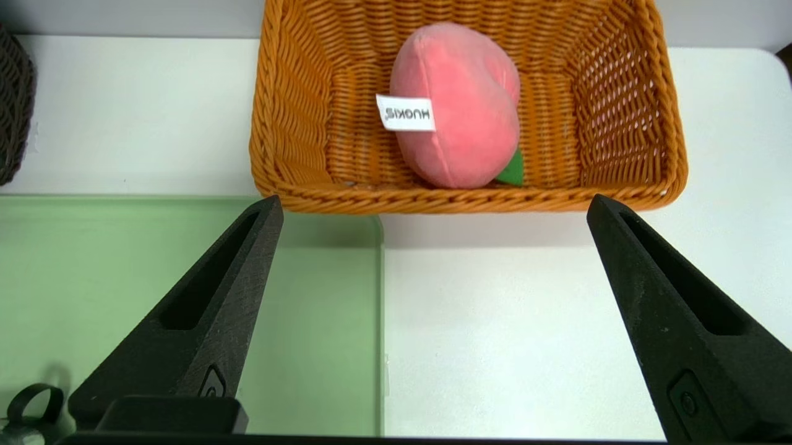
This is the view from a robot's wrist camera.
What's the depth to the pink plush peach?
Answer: 247 mm
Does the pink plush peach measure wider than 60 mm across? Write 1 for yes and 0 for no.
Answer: 1
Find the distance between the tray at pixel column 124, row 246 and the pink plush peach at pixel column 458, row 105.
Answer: 291 mm
